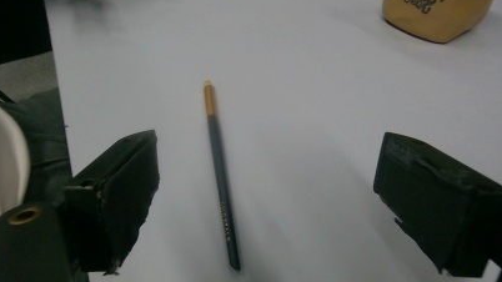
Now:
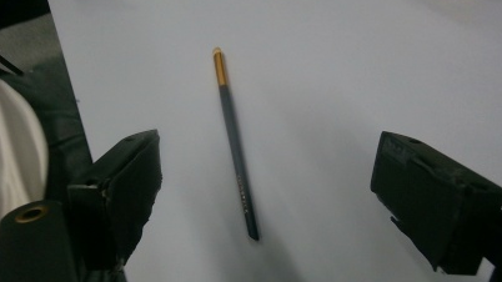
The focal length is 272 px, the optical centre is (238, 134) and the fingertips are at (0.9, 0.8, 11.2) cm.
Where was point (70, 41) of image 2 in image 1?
[67, 69]
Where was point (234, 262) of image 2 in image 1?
out of view
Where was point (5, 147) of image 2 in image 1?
out of view
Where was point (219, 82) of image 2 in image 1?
[208, 112]
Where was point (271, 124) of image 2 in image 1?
[256, 152]
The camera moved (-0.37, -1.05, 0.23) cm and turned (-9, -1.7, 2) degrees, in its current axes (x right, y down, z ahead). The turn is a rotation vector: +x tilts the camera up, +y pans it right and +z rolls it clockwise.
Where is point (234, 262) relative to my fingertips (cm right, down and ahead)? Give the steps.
Match in image 1: out of view, so can't triangulate
Depth by eye: about 14.5 cm
Right of the camera = (x - centre x) * depth / focal length = (234 - 238) * 14.5 / 272 = -0.2 cm
Down from the camera = (y - centre y) * depth / focal length = (262 - 134) * 14.5 / 272 = 6.8 cm
From the fingertips = (right, down, depth) - fingertips = (-0.2, 6.8, 14.5) - (0.9, 0.8, 11.2) = (-1.1, 6.0, 3.3) cm
Between the fingers? no
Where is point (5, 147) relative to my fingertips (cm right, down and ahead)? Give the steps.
Match in image 1: out of view, so can't triangulate
Depth by eye: about 19.9 cm
Right of the camera: about -17.2 cm
Down from the camera: about 1.0 cm
From the fingertips = (right, down, depth) - fingertips = (-17.2, 1.0, 19.9) - (0.9, 0.8, 11.2) = (-18.1, 0.2, 8.7) cm
Between the fingers? no
